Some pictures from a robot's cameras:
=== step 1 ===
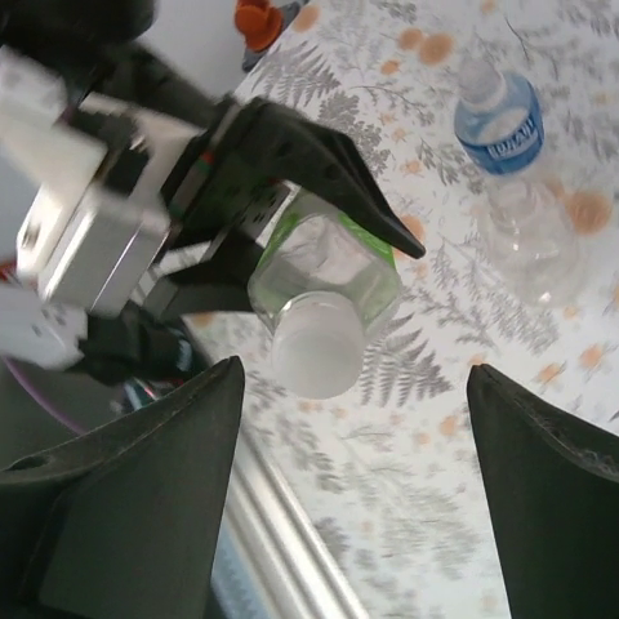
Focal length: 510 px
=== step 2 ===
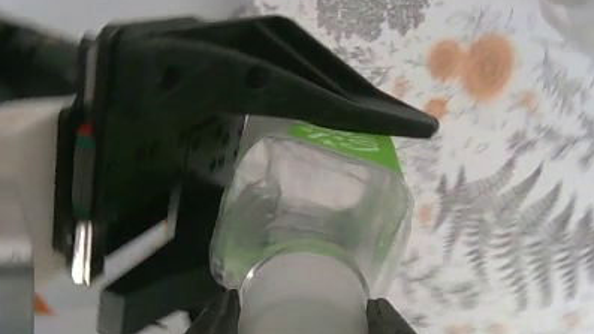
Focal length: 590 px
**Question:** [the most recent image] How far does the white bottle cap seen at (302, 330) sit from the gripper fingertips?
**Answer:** 1.1 centimeters.

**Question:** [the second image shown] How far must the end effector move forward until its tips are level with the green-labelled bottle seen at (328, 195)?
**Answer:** 3.8 centimeters.

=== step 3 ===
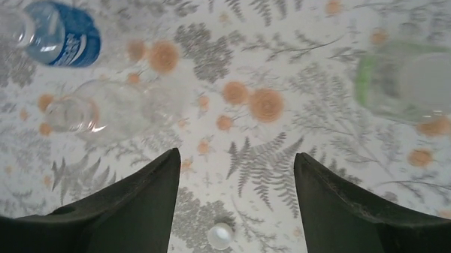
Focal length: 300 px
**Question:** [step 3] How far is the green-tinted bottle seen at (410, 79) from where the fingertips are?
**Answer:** 24.5 centimeters.

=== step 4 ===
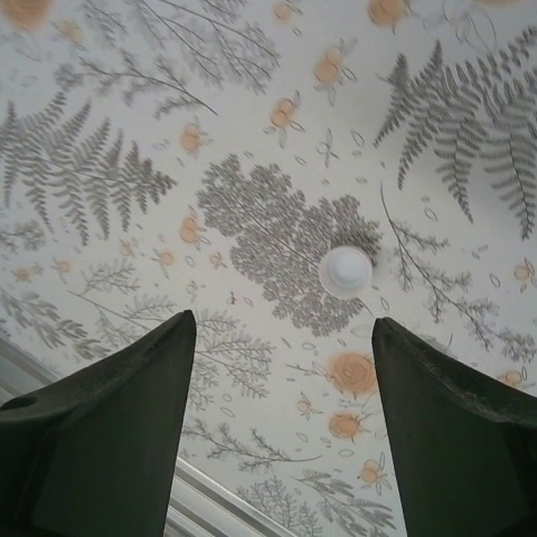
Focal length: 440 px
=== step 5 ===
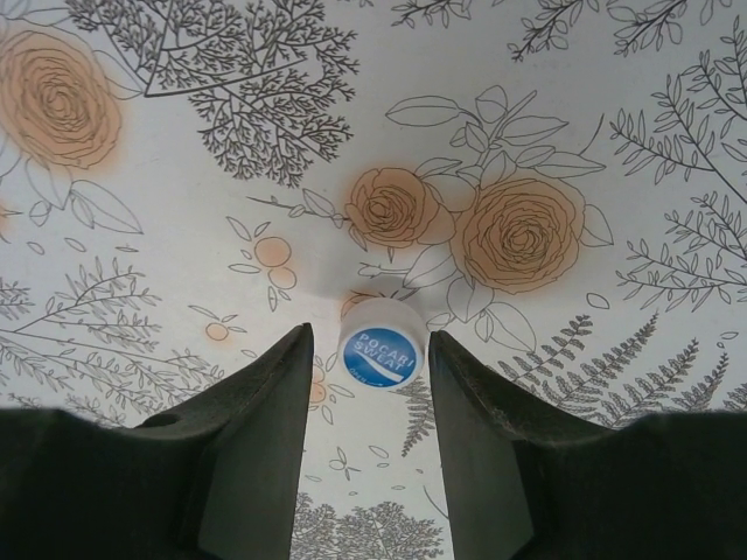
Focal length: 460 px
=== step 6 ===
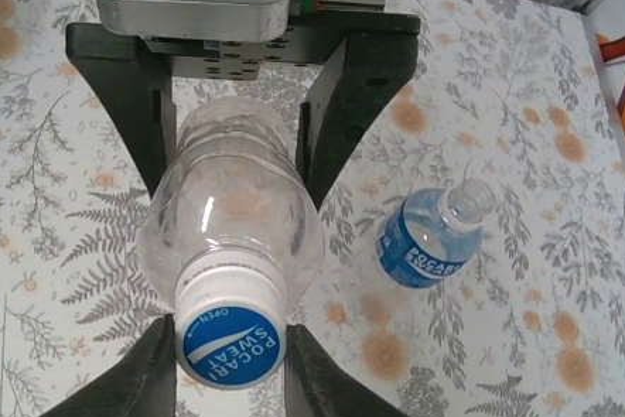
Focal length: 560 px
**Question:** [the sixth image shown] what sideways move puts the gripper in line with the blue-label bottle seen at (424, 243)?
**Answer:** Right 12.6 centimeters.

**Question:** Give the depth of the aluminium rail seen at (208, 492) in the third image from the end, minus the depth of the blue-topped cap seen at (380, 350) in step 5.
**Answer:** 19.1 centimeters.

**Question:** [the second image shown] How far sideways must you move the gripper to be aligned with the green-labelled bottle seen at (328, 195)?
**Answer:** Right 0.6 centimeters.

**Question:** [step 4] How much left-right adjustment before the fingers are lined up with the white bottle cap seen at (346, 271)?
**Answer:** Right 3.6 centimeters.

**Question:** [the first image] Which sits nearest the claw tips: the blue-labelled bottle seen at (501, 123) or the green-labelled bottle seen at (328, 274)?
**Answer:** The green-labelled bottle.

